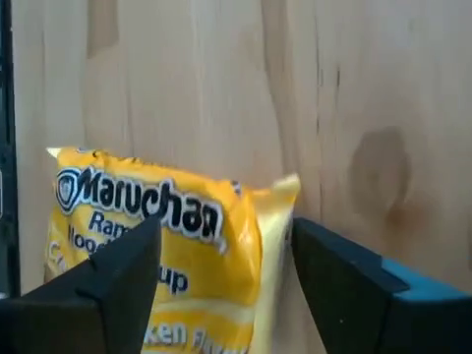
**Question:** how far should the hand go to the side and up or down to be in front of the yellow Maruchan noodle packet
No need to be exact.
**Answer:** 2 millimeters to the left and 10 millimeters up

**Question:** Where along the depth axis is the yellow Maruchan noodle packet, counting from the camera?
1. 427 millimeters
2. 900 millimeters
3. 203 millimeters
4. 96 millimeters
**Answer:** 4.

